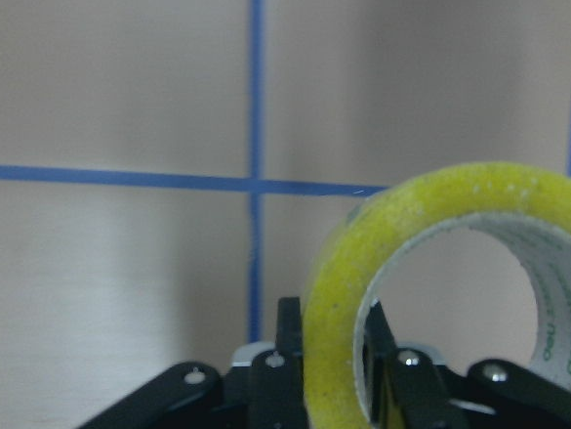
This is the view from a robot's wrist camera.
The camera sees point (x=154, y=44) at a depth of 12.0 inches.
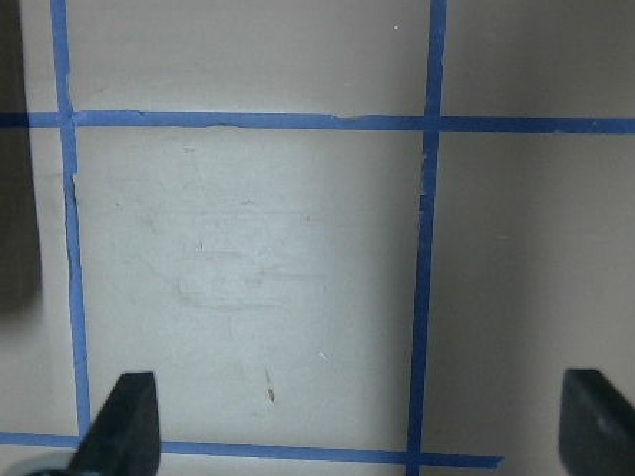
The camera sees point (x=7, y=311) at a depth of 18.8 inches.
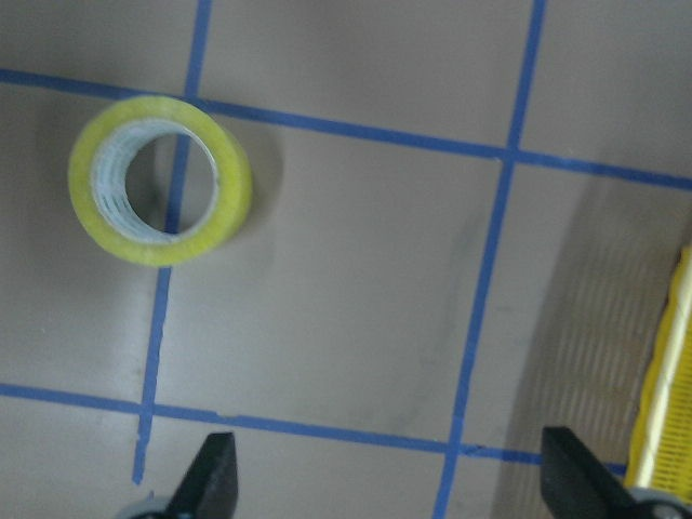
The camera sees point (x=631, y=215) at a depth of 15.2 inches.
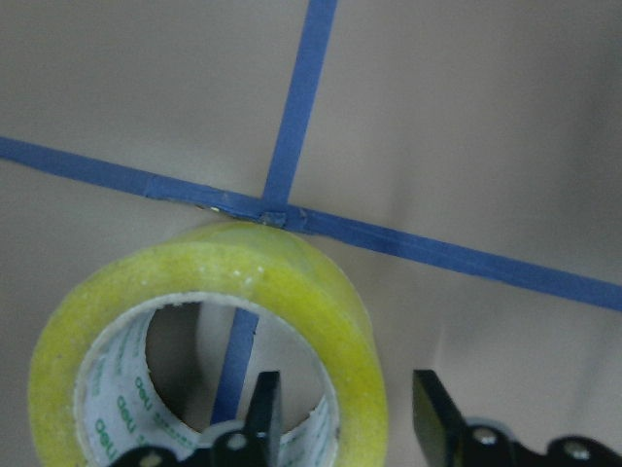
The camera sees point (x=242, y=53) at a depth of 6.7 inches.
